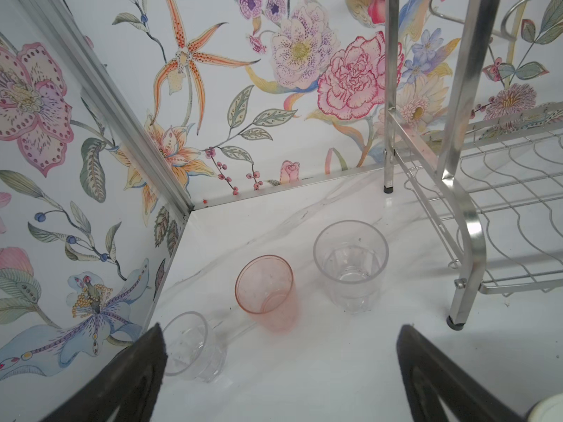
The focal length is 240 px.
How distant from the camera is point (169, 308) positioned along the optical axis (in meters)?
0.397

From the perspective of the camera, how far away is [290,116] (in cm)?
47.6

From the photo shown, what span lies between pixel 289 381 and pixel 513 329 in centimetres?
25.3

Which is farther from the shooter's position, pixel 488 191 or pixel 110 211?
pixel 110 211

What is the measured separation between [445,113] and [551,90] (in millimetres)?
192

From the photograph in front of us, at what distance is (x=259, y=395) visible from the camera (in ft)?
0.927

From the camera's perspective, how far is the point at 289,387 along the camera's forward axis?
11.04 inches

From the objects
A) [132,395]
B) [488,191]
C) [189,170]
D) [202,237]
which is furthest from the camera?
[189,170]

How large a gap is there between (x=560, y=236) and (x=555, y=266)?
0.162 ft

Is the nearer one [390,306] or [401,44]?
[390,306]

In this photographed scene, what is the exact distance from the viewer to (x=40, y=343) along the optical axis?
29.6cm

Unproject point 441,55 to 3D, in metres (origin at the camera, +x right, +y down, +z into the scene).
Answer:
(0.284, -0.259, 0.414)

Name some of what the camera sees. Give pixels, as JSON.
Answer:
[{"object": "clear glass", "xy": [350, 262]}, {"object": "pink glass", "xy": [265, 289]}]

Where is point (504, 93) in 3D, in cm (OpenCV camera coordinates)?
(43.2, -21.3, 45.4)

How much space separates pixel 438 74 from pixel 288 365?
1.703 ft

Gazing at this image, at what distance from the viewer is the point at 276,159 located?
1.751 feet

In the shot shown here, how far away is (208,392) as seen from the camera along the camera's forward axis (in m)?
0.299

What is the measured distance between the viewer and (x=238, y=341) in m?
0.332
